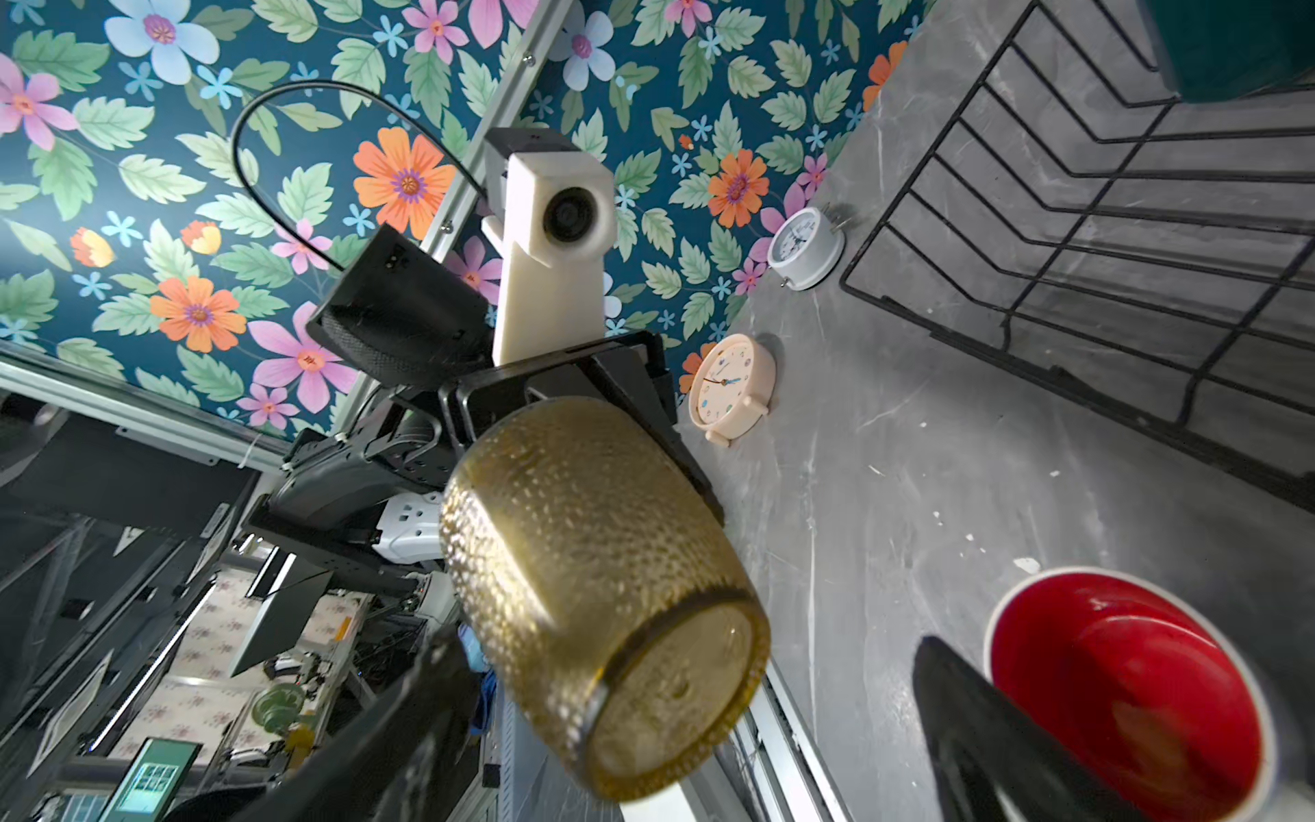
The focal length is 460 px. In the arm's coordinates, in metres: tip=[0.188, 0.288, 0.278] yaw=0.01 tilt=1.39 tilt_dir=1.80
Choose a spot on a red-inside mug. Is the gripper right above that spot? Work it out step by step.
Red-inside mug: pixel (1111, 663)
Going straight down, the gripper lands at: (683, 658)
Gap right in the picture ≈ 0.022 m
Gap up in the picture ≈ 0.047 m
Picture right, in the arm's axes = (cos(yaw), sin(yaw)) = (cos(0.01), sin(0.01)) = (1.000, 0.010)
Picture up, in the arm's axes = (-sin(yaw), cos(yaw)) = (-0.010, 1.000)
Move = gap right × picture right + gap up × picture up = 0.022 × (1.000, 0.010) + 0.047 × (-0.010, 1.000) = (0.022, 0.047) m
Target = tip + move = (0.188, 0.288) + (0.022, 0.047) = (0.210, 0.335) m
Length of the move = √(0.022² + 0.047²) = 0.052 m
Lined up (within 0.02 m)? 0.052 ≥ 0.02, so no
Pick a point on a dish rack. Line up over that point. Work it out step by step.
Dish rack: pixel (1125, 278)
Going straight down, the gripper lands at: (683, 658)
Gap right in the picture ≈ 0.145 m
Gap up in the picture ≈ 0.229 m
Picture right, in the arm's axes = (cos(yaw), sin(yaw)) = (cos(0.01), sin(0.01)) = (1.000, 0.010)
Picture up, in the arm's axes = (-sin(yaw), cos(yaw)) = (-0.010, 1.000)
Move = gap right × picture right + gap up × picture up = 0.145 × (1.000, 0.010) + 0.229 × (-0.010, 1.000) = (0.143, 0.230) m
Target = tip + move = (0.188, 0.288) + (0.143, 0.230) = (0.331, 0.518) m
Length of the move = √(0.143² + 0.230²) = 0.271 m
Already lined up (within 0.02 m)? 0.271 ≥ 0.02, so no
